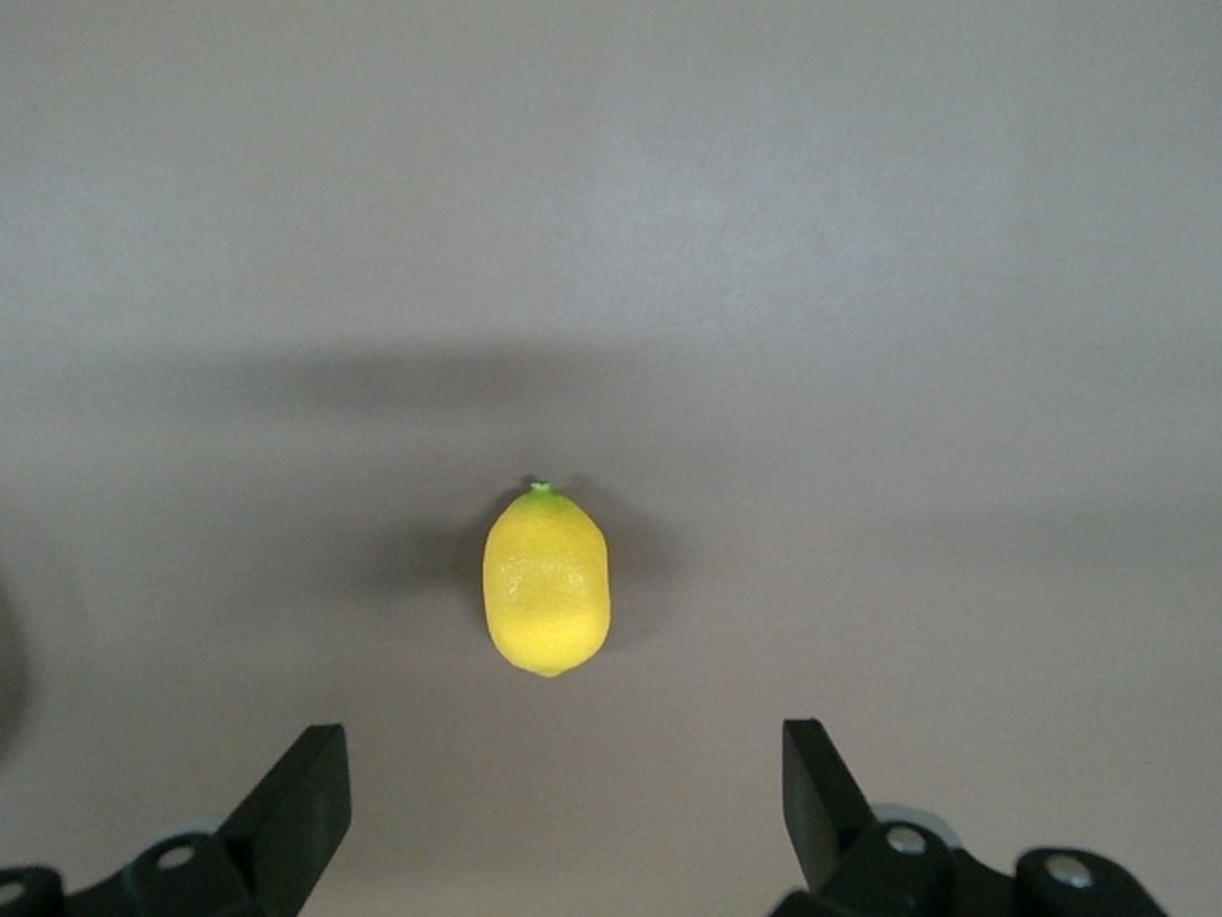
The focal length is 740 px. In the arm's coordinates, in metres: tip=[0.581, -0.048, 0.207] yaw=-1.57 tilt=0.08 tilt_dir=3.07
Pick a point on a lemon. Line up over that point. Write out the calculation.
Lemon: pixel (545, 553)
Where the gripper would land: (592, 496)
Error right in the picture ≈ -0.020 m
Error up in the picture ≈ -0.013 m
Picture right, in the arm's axes = (cos(yaw), sin(yaw)) = (cos(-1.57), sin(-1.57)) = (0.001, -1.000)
Picture up, in the arm's axes = (-sin(yaw), cos(yaw)) = (1.000, 0.001)
Move = error right × picture right + error up × picture up = -0.020 × (0.001, -1.000) + (-0.013) × (1.000, 0.001) = (-0.013, 0.020) m
Target = tip + move = (0.581, -0.048) + (-0.013, 0.020) = (0.568, -0.028) m
Distance to move = √((-0.013)² + 0.020²) = 0.024 m
Lined up already (within 0.02 m)? 0.024 ≥ 0.02, so no
